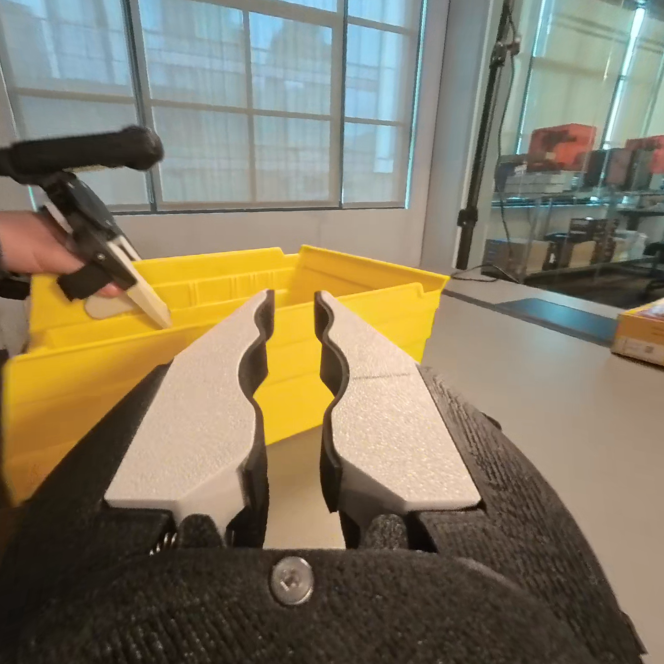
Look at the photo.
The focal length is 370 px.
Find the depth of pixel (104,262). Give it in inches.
11.3in
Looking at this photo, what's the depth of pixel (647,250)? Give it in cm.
450.0cm
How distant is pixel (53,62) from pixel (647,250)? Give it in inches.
226.6in
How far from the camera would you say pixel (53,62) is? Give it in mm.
1961mm
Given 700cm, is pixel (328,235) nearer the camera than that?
Yes
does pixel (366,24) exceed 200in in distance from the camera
No
